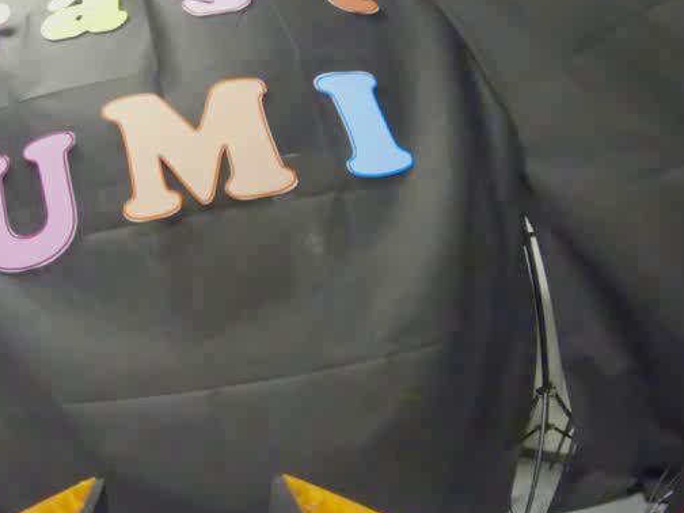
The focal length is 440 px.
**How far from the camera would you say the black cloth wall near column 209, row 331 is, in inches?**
28.7 inches

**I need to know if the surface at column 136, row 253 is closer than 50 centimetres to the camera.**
No

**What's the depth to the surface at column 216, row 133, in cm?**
80.9 centimetres

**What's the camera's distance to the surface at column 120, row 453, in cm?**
63.2 centimetres

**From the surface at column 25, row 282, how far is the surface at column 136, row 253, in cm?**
22.8 centimetres

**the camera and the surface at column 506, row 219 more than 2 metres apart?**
No

